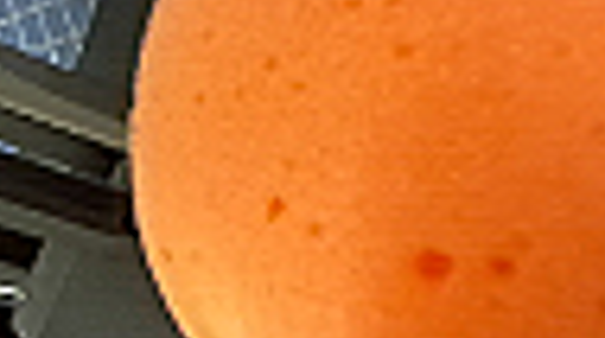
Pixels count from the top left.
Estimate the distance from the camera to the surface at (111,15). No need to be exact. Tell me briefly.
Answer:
Maybe 45cm.
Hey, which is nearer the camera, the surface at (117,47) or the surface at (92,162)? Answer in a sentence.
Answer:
The surface at (92,162) is the nearer one.
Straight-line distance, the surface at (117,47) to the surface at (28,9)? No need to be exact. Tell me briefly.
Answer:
About 45cm apart.
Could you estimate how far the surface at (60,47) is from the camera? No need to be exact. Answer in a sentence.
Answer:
It's about 80cm away.
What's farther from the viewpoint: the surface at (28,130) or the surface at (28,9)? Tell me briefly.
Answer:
the surface at (28,9)
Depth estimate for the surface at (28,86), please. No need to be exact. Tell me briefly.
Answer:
Maybe 22cm.
